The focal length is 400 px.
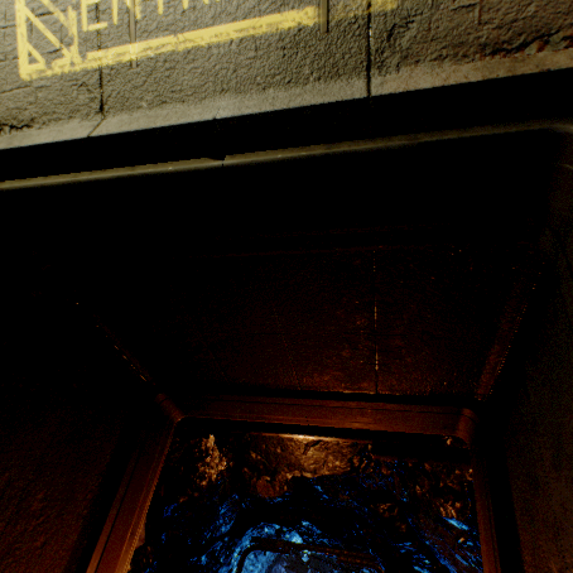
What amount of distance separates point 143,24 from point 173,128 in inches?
15.0

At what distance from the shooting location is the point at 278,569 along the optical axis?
18.2m

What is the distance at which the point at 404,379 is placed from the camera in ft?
6.66

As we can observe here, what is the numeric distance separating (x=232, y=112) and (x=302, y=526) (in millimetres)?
14713

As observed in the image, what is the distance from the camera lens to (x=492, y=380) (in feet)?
6.18

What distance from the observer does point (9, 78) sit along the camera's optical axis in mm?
1478

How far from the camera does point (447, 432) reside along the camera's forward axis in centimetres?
228

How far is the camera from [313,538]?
1310cm

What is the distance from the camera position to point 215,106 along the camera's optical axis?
127cm

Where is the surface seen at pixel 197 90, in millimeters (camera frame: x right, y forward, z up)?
(-274, 1302, 585)

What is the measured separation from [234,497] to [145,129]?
453 inches

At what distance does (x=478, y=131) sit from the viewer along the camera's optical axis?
43.2 inches

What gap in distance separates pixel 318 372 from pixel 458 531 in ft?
23.2

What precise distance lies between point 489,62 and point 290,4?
1.85 feet

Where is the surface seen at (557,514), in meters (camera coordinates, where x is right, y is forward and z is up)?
(0.83, 1.18, -0.70)

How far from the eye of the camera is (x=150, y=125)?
127cm

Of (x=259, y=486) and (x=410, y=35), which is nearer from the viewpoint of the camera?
(x=410, y=35)

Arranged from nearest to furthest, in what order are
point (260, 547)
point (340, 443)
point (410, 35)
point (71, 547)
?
point (410, 35) → point (71, 547) → point (340, 443) → point (260, 547)

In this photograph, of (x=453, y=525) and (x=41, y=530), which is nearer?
(x=41, y=530)

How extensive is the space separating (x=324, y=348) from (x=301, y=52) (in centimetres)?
121

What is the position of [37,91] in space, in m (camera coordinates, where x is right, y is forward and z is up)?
(-0.86, 1.45, 0.65)

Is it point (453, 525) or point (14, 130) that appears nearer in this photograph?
point (14, 130)

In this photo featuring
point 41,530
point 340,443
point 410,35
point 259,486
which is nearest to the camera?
point 410,35
